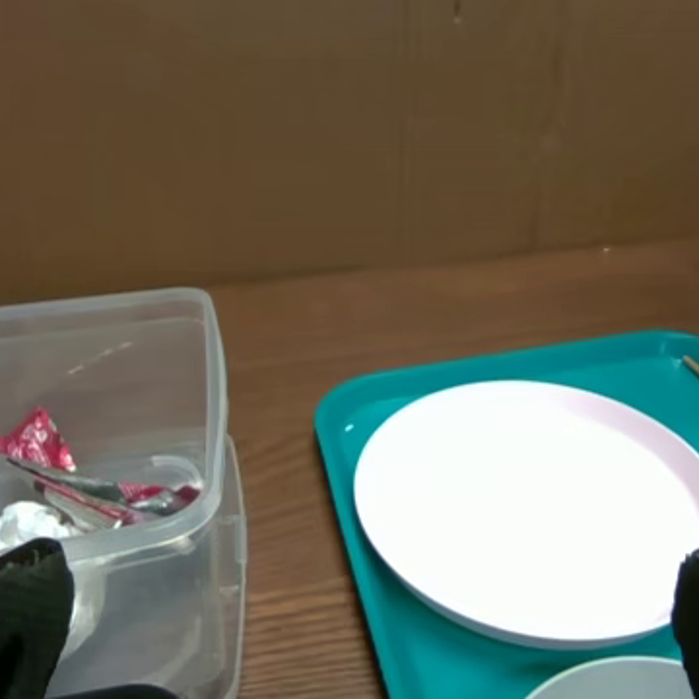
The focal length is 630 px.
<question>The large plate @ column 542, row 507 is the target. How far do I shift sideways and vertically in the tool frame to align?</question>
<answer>8.8 cm to the right and 14.9 cm down</answer>
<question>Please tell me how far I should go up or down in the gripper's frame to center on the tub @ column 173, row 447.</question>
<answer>14.4 cm down</answer>
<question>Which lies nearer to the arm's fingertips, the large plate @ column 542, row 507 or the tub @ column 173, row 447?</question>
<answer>large plate</answer>
